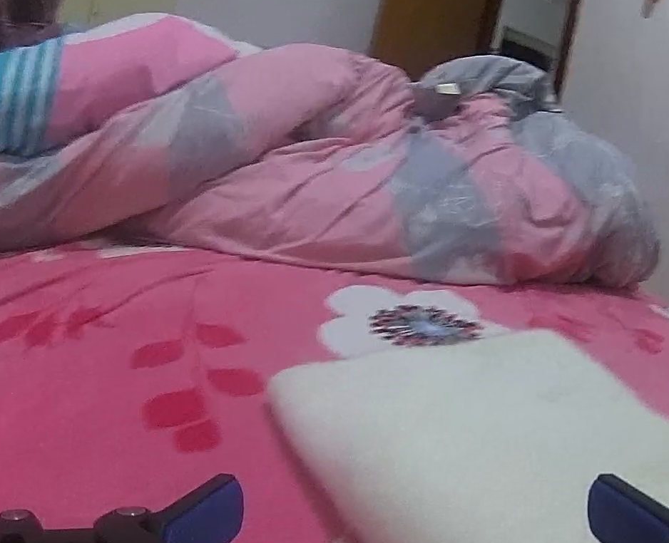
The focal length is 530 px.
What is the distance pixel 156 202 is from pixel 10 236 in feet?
0.70

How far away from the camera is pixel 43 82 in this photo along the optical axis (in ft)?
2.00

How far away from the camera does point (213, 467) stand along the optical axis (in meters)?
0.30

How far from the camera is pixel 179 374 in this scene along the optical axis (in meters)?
0.41

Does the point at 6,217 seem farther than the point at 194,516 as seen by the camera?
Yes

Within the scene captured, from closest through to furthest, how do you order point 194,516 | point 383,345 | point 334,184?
point 194,516, point 383,345, point 334,184

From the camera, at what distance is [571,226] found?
2.586 feet

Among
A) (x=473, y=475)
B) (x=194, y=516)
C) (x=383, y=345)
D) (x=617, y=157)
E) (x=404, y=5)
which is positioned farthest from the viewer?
(x=404, y=5)

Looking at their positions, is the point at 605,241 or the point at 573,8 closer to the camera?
the point at 605,241

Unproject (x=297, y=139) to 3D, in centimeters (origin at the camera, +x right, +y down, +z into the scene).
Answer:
(-6.8, -22.9, 90.0)

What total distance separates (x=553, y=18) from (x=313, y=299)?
3.23 meters

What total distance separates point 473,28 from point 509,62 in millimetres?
2083

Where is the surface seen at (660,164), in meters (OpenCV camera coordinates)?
(1.186, -0.444, 1.682)

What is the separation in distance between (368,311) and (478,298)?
186 millimetres

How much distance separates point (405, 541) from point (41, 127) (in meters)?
0.68

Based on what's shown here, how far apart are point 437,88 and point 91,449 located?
0.87 metres

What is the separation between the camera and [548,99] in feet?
3.44

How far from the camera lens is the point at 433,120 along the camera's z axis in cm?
98.4

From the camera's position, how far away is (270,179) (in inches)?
30.34

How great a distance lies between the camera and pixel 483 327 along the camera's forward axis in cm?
60.6

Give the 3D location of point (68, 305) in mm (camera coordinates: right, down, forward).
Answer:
(-277, 25, 499)

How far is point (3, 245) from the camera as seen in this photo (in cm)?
59.2

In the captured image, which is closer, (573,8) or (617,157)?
(617,157)
